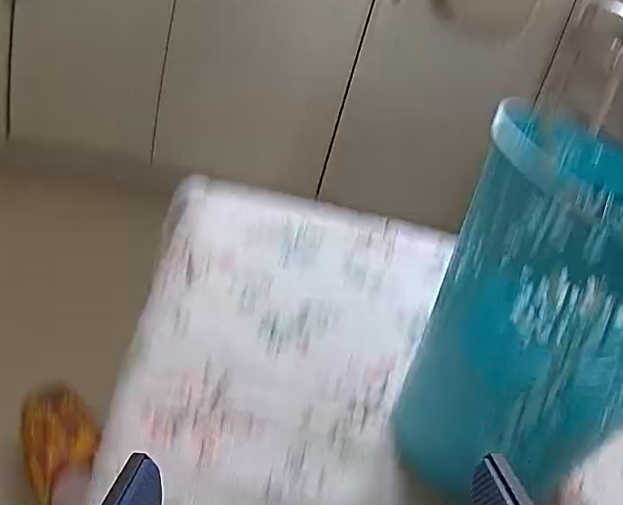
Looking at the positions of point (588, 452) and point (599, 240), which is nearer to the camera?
point (599, 240)

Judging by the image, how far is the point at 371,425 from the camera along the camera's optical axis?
27.1 centimetres

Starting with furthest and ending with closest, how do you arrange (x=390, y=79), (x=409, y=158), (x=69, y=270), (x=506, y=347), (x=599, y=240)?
(x=409, y=158) > (x=390, y=79) > (x=69, y=270) > (x=506, y=347) > (x=599, y=240)

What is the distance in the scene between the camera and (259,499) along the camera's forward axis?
21.9 centimetres

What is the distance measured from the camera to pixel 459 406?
222 mm

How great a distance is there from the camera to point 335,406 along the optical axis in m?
0.276

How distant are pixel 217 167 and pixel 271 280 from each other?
901 millimetres

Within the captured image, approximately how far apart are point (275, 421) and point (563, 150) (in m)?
0.195

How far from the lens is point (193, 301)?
1.016ft

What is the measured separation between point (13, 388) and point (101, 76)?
688 mm

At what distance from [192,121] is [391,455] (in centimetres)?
101.1

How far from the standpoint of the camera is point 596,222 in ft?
0.511

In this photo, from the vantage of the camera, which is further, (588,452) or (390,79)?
(390,79)

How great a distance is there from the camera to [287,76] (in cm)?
108.1

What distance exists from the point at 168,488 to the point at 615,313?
18.4 cm

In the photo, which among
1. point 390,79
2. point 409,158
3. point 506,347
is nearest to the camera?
point 506,347

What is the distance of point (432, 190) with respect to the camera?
3.915ft

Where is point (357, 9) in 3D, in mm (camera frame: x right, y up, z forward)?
(87, 469, 996)

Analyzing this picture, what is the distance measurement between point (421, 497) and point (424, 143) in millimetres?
975

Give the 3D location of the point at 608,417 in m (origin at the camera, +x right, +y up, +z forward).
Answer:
(0.118, -0.062, 0.190)

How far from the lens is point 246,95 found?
111.0 cm

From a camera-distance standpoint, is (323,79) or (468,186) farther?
(468,186)

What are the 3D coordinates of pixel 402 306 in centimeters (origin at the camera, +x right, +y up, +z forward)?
(6.0, -3.5, 36.1)
